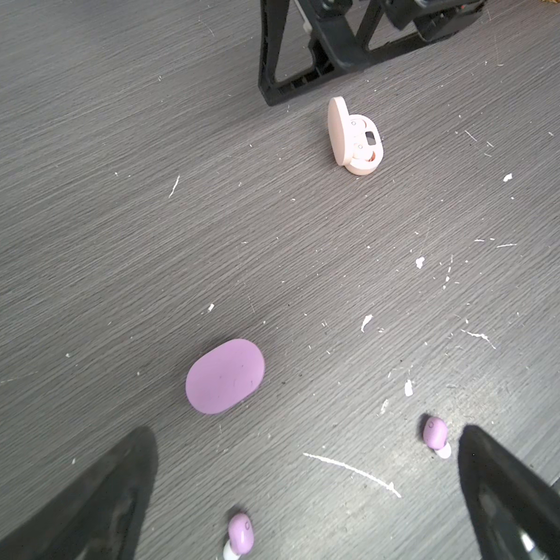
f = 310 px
1. Based on this wrist cam shot, is the lilac-purple case at x=225, y=376 left of where the TCP is now? True or false?
True
2. What is the remaining forward travel for the fingers to reach the lilac-purple case at x=225, y=376, in cm?
Close to 11.1 centimeters.
